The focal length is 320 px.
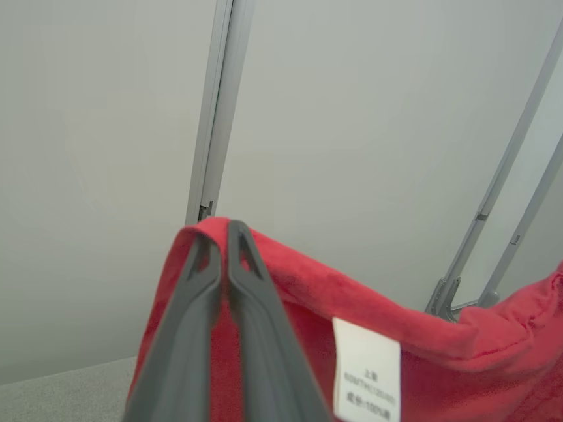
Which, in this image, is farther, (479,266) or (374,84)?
(479,266)

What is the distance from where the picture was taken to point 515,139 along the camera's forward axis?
1.224 m

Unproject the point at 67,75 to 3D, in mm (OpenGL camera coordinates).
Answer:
(-338, 217, -456)

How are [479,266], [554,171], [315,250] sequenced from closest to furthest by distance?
[315,250], [554,171], [479,266]

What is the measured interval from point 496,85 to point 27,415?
1340 mm

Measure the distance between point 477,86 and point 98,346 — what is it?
1231mm

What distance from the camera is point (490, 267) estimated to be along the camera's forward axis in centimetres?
136.1

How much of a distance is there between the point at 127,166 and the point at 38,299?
0.317 meters

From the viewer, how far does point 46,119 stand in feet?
1.511

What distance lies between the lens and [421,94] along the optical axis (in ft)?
2.932

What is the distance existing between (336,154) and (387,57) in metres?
0.250

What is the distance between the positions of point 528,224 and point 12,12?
1.588m

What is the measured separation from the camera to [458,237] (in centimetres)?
126.5

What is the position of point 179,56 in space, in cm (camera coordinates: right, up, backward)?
(-17.9, 27.4, -53.9)

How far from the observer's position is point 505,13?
0.949 meters

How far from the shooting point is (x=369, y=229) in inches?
38.92

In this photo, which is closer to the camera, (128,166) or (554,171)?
(128,166)

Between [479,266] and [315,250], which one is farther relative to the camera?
[479,266]

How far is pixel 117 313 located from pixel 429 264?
105.3cm

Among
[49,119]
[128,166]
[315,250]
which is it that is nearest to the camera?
[49,119]

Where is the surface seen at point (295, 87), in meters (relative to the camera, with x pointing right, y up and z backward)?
(0.029, 0.263, -0.687)

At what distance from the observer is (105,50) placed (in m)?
0.473

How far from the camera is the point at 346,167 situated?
2.780 ft
